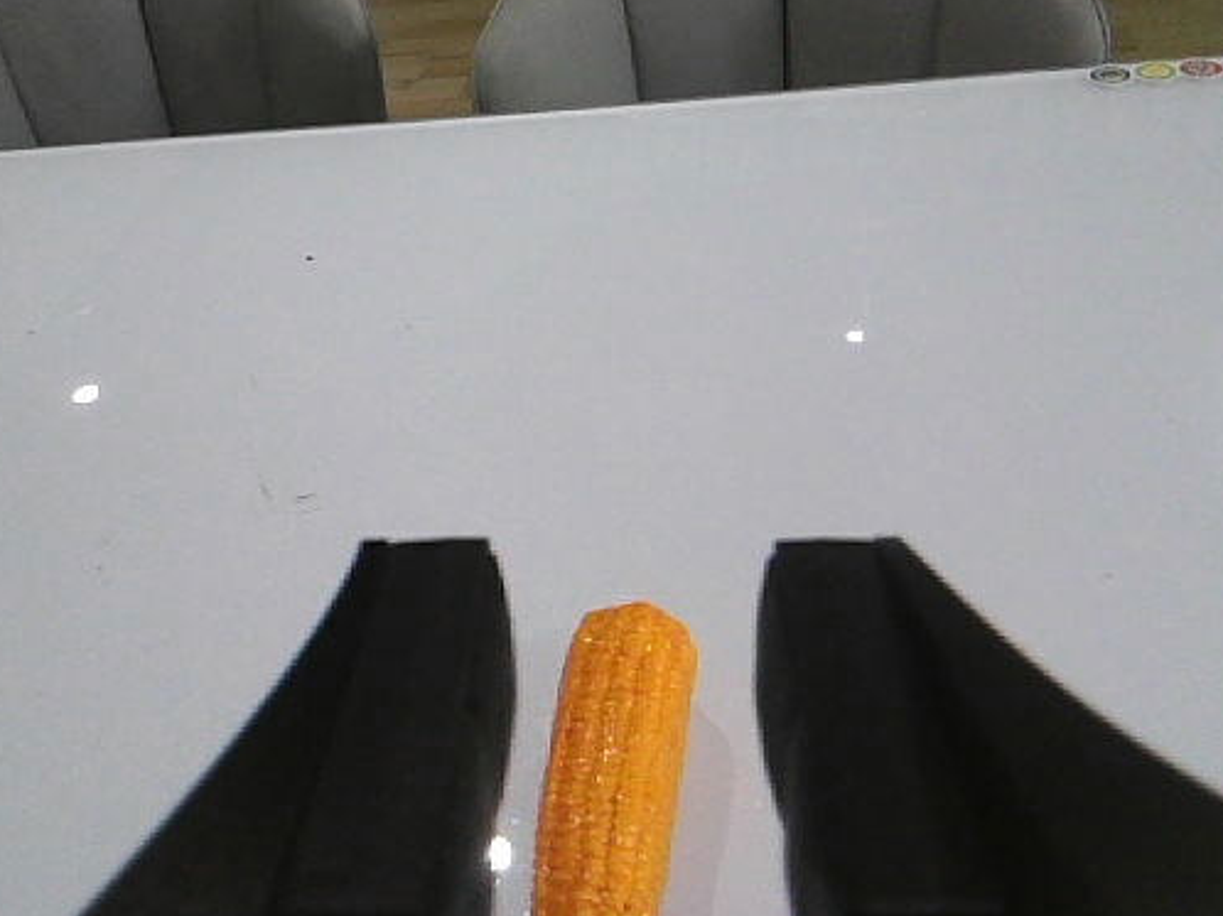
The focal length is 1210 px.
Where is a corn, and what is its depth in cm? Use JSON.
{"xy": [620, 737], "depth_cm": 39.4}
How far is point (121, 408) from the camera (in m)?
0.646
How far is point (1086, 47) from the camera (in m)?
0.860
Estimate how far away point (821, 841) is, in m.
0.085
